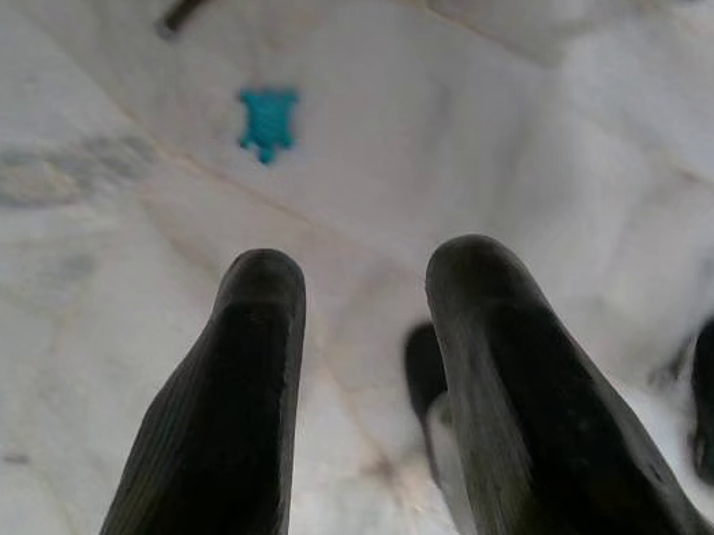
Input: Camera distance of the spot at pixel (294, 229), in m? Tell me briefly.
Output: Approximately 0.658 m.
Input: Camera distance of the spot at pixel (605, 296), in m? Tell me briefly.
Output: Approximately 0.652 m.
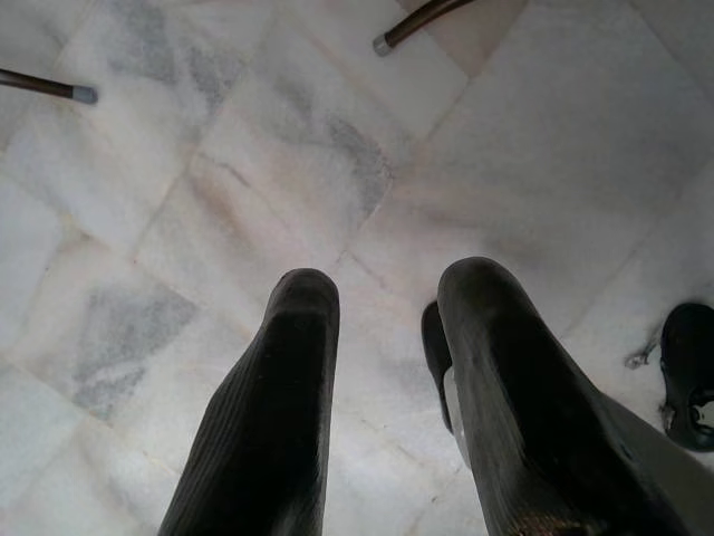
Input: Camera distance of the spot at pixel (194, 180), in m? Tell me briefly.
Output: Approximately 0.689 m.
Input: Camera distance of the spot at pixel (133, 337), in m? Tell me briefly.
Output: Approximately 0.712 m.
